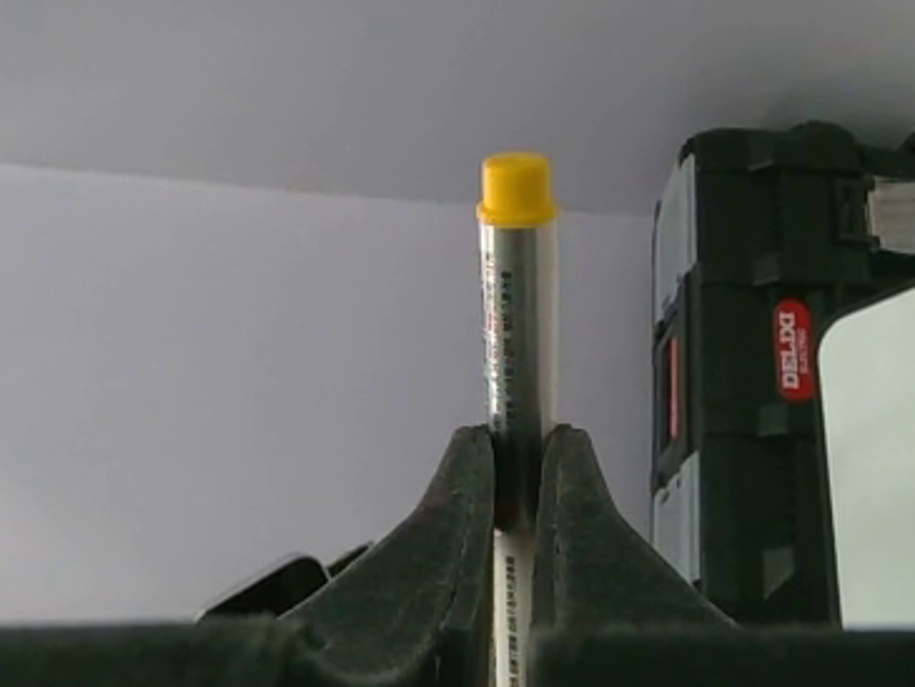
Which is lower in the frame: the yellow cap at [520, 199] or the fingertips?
The fingertips

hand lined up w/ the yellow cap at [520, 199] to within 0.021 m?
No

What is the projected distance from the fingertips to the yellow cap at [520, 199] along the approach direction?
About 0.014 m

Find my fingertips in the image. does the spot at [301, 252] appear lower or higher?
Higher

